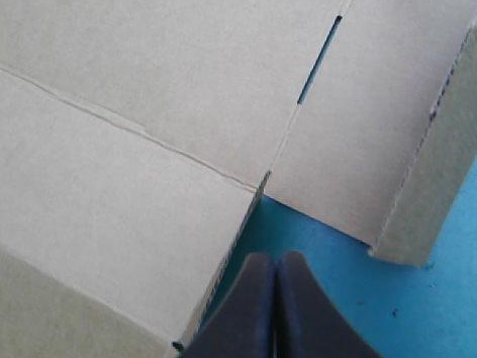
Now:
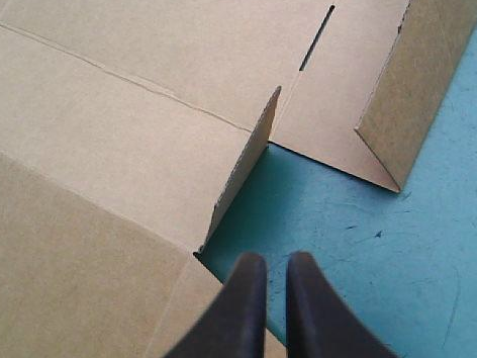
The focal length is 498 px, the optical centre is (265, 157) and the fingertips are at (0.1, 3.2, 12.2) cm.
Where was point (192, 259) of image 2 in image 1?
[171, 350]
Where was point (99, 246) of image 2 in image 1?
[63, 327]
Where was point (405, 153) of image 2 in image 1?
[431, 233]
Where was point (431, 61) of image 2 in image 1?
[469, 123]
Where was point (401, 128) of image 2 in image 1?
[427, 216]
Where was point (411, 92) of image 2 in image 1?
[443, 171]
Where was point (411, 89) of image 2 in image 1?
[443, 168]
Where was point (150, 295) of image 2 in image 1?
out of view
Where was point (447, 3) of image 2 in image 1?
out of view
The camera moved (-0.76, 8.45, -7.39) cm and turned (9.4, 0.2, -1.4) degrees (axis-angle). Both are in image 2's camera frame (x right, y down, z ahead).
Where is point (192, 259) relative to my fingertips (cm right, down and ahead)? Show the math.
In image 1: (171, 350)
Lens distortion: small
With the camera's turn undone = (171, 350) rotated by (-9.4, -0.2, 1.4) degrees = (155, 449)
Disparity in y = 449 − 259 = 190 px
Pixels from centre = 449 − 157 = 292 px
Depth = (focal length × move down − pixels from centre × move ahead) / disparity = (498 × 8.45 − 292 × (-7.39)) / 190 = (4208.1 − (-2157.88)) / 190 = 6365.98 / 190 = 33.5 cm
Right of the camera = (x − centre x) × depth / focal length = (192 − 265) × 33.5 / 498 = -4.9 cm
Down from the camera = (y − centre y) × depth / focal length = (259 − 157) × 33.5 / 498 = 6.9 cm
From the fingertips = (right, down, depth) − fingertips = (-4.9, 6.9, 33.5) − (0.1, 3.2, 12.2) = (-5.0, 3.7, 21.3) cm
Between the fingers? no
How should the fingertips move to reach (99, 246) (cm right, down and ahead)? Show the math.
In image 1: (63, 327)
Lens distortion: small
With the camera's turn undone = (63, 327) rotated by (-9.4, -0.2, 1.4) degrees = (41, 419)
Disparity in y = 419 − 246 = 173 px
Pixels from centre = 419 − 157 = 262 px
Depth = (focal length × move down − pixels from centre × move ahead) / disparity = (498 × 8.45 − 262 × (-7.39)) / 173 = (4208.1 − (-1936.18)) / 173 = 6144.28 / 173 = 35.5 cm
Right of the camera = (x − centre x) × depth / focal length = (99 − 265) × 35.5 / 498 = -11.8 cm
Down from the camera = (y − centre y) × depth / focal length = (246 − 157) × 35.5 / 498 = 6.3 cm
From the fingertips = (right, down, depth) − fingertips = (-11.8, 6.3, 35.5) − (0.1, 3.2, 12.2) = (-11.9, 3.1, 23.3) cm
Between the fingers? no
